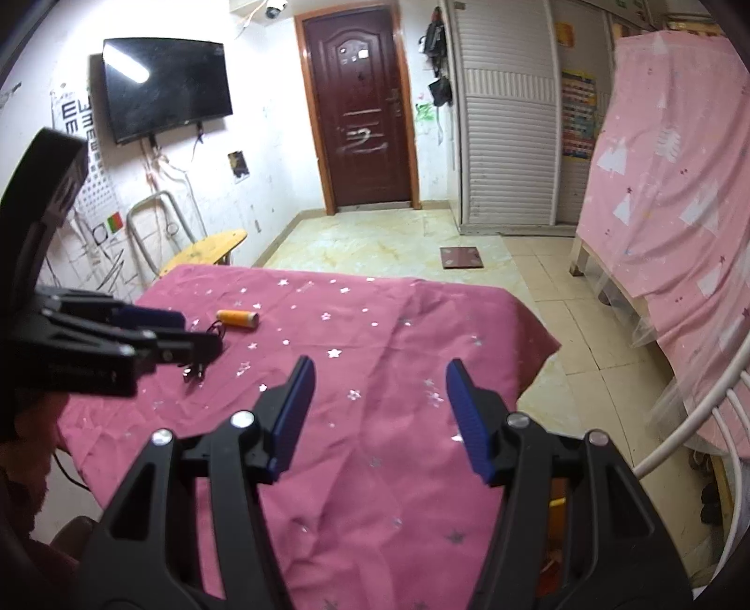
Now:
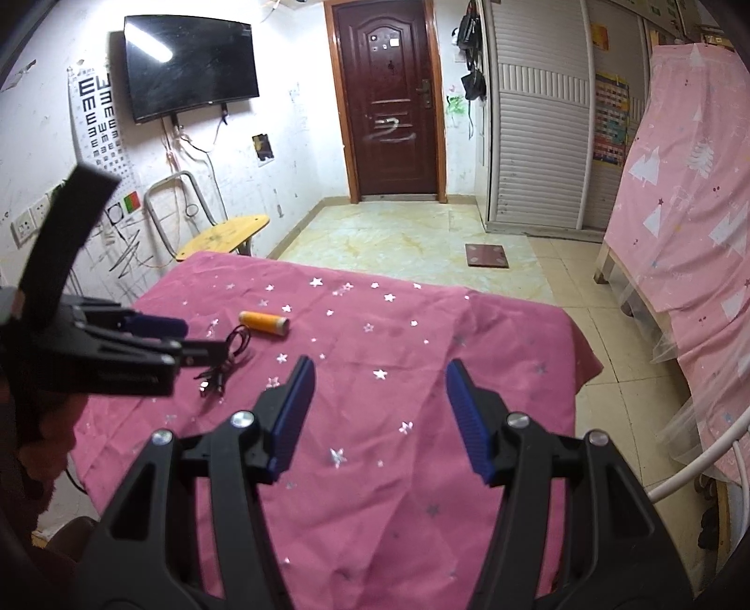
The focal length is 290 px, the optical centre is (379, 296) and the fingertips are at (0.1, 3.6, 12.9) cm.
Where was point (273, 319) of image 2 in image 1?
[244, 314]
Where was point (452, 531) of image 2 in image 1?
[394, 483]
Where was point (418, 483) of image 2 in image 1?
[364, 440]
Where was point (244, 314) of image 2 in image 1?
[220, 312]
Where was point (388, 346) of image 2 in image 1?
[342, 330]
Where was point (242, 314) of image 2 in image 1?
[219, 312]
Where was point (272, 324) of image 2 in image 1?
[243, 319]
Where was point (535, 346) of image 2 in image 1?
[474, 322]
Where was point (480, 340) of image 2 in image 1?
[423, 320]
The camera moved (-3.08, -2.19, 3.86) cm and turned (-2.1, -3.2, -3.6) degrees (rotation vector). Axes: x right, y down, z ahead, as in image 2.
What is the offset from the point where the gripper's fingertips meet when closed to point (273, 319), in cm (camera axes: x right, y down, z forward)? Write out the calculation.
Same point in image 1: (244, 314)
Lens distortion: small
Without the rotation = (244, 314) rotated by (2.1, 3.2, 3.6) degrees = (263, 295)
Shift in y = 295 - 319 = -24 px
Pixels from centre = 295 - 296 = -1 px
Depth = (focal length · move down - pixels from centre · move ahead) / shift = (290 · (-2.19) - (-1) · 3.86) / (-24) = (-635.1 - (-3.86)) / (-24) = -631.24 / (-24) = 26.3 cm
Right of the camera ≈ -10.2 cm
Down from the camera ≈ 2.2 cm
Offset = (right, down, depth) - fingertips = (-10.2, 2.2, 26.3) - (0.1, 3.6, 12.9) = (-10.3, -1.4, 13.4) cm
Between the fingers? no
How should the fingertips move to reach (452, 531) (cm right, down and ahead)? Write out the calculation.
Same point in image 1: (394, 483)
Lens distortion: too large to triangulate
Depth by eye ≈ 12.3 cm
Right of the camera ≈ 4.2 cm
Down from the camera ≈ 13.7 cm
Offset = (right, down, depth) - fingertips = (4.2, 13.7, 12.3) - (0.1, 3.6, 12.9) = (4.1, 10.1, -0.6) cm
Between the fingers? no
